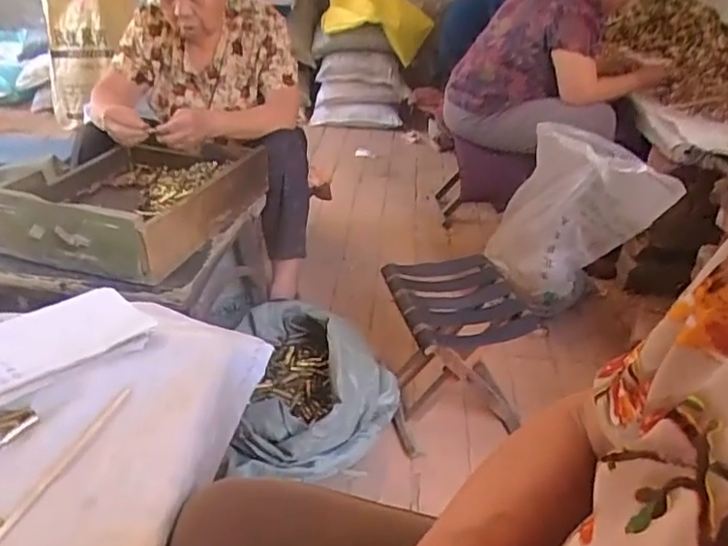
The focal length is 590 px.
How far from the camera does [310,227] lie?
1802 millimetres

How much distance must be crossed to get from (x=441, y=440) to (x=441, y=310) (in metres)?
0.289

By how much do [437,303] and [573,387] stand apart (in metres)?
0.572

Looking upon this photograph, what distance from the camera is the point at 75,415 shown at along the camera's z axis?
527 mm

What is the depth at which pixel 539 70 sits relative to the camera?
1.757m

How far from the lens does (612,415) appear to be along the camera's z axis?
12.81 inches

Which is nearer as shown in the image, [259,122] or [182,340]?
[182,340]

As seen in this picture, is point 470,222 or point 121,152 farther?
point 470,222

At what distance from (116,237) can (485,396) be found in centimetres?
79.1

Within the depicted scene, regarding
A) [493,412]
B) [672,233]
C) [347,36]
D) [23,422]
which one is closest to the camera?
[23,422]

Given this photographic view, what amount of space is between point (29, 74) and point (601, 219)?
2.350 metres

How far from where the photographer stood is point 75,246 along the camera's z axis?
952 mm

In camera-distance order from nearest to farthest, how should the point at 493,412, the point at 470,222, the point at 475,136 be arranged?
the point at 493,412, the point at 475,136, the point at 470,222

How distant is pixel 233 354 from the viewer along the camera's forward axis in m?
0.609

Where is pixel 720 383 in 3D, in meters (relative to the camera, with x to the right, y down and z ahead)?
(0.136, 0.042, 0.227)

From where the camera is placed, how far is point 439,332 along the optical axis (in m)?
1.154

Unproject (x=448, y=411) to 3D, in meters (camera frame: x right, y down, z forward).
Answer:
(0.179, 0.294, 1.256)

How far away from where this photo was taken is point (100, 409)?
1.756ft

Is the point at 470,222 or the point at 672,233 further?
the point at 470,222

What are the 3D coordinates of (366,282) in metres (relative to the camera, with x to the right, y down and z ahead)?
(0.007, 0.028, 1.789)

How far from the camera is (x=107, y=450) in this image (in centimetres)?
47.6

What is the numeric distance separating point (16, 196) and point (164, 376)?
564mm

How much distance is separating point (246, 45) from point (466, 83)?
2.394 ft
